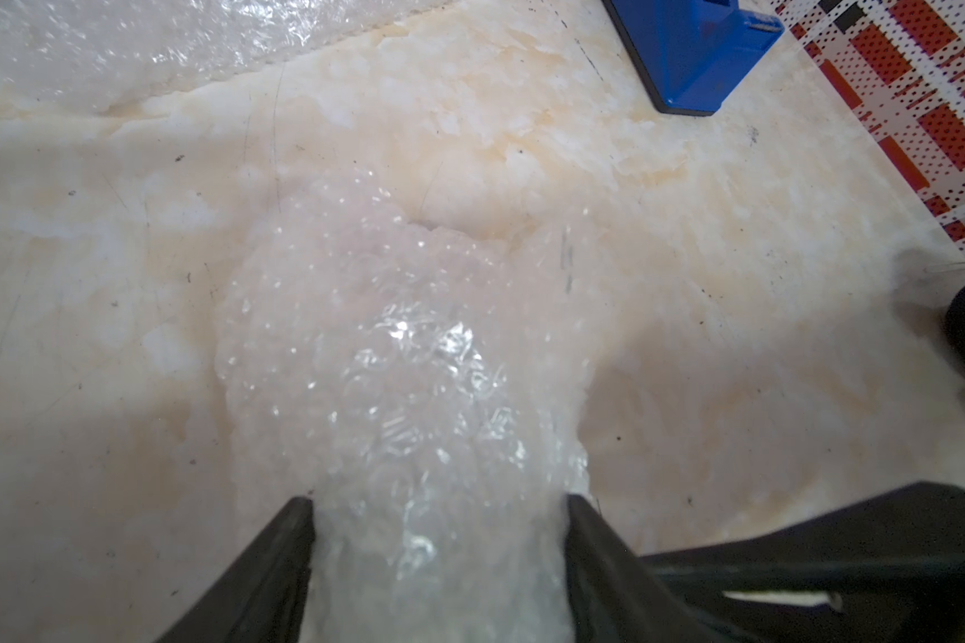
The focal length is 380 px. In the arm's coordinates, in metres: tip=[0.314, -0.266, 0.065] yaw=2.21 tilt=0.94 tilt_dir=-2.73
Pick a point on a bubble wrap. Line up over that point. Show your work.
Bubble wrap: pixel (94, 40)
Going straight down, the gripper lands at: (389, 507)
Offset right in the picture ≈ -0.120 m
Offset up in the picture ≈ 0.138 m
Picture right, in the arm's axes = (cos(yaw), sin(yaw)) = (cos(2.21), sin(2.21)) = (-0.597, 0.803)
Picture up, in the arm's axes = (-sin(yaw), cos(yaw)) = (-0.803, -0.597)
Move = offset right × picture right + offset up × picture up = -0.120 × (-0.597, 0.803) + 0.138 × (-0.803, -0.597) = (-0.039, -0.179) m
New position = tip + move = (0.314, -0.266) + (-0.039, -0.179) = (0.275, -0.445) m
Length of the move = √((-0.039)² + (-0.179)²) = 0.183 m
Lined up to begin with (within 0.02 m)? 0.183 ≥ 0.02, so no
